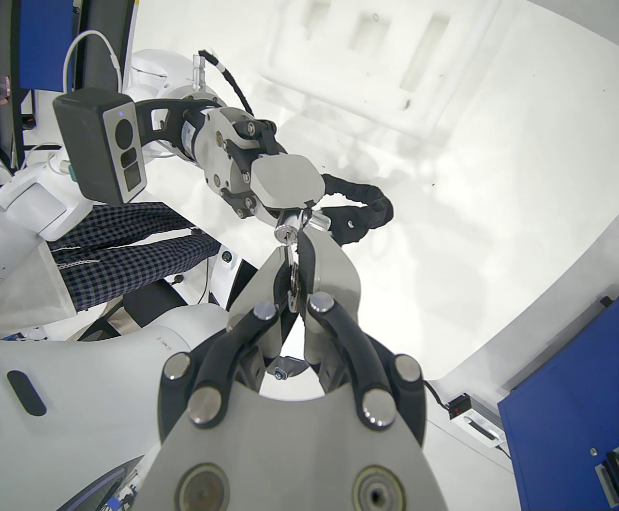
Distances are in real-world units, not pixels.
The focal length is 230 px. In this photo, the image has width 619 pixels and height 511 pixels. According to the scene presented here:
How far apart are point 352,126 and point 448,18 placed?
0.183 metres

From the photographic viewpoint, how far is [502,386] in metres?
1.019

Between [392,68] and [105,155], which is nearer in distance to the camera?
[105,155]

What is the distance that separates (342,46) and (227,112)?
26.8 cm

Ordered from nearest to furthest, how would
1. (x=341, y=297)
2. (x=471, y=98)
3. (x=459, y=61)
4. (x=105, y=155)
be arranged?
(x=341, y=297), (x=105, y=155), (x=459, y=61), (x=471, y=98)

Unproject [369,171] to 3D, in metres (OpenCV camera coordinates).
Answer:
(0.114, -0.129, 0.401)

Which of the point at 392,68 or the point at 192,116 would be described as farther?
the point at 392,68

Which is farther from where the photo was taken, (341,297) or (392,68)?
(392,68)

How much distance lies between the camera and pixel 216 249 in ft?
3.630

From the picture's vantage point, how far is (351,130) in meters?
0.394

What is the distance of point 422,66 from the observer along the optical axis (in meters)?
0.302

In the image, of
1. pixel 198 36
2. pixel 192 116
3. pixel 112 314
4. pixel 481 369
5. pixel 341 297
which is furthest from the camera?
pixel 112 314

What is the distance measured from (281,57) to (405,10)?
0.192 m

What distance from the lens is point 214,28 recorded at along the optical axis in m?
0.433

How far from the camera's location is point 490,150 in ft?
1.053

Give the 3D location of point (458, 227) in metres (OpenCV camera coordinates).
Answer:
(0.251, -0.030, 0.367)

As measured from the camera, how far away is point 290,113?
1.404ft

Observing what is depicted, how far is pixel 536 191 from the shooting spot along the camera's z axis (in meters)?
0.310

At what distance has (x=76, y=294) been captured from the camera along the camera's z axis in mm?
648

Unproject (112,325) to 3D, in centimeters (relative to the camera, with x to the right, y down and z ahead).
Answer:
(-102.2, 43.0, 118.6)

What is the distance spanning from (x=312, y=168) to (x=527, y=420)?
3.943 ft

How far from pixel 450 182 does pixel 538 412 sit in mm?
985

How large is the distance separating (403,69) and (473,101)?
0.364 ft
